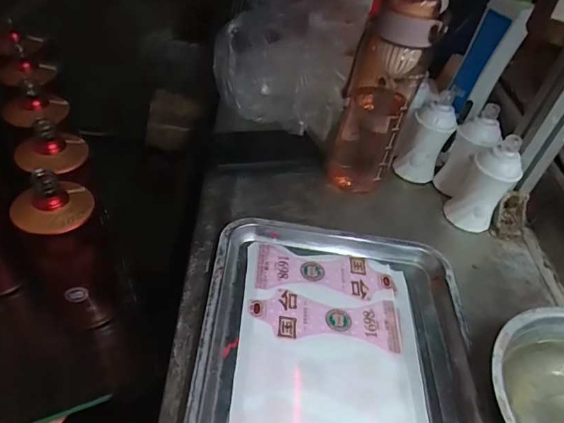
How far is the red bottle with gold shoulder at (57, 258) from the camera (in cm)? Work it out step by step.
Edges: (37, 168), (96, 328)
Real size ≈ 19.7 cm
Apparent size = √((96 − 37)² + (328 − 168)²) = 171 px
Focal length ≈ 440 px
Depth = focal length × real size ÷ apparent size = 440 × 19.7 ÷ 171 = 50.7 cm
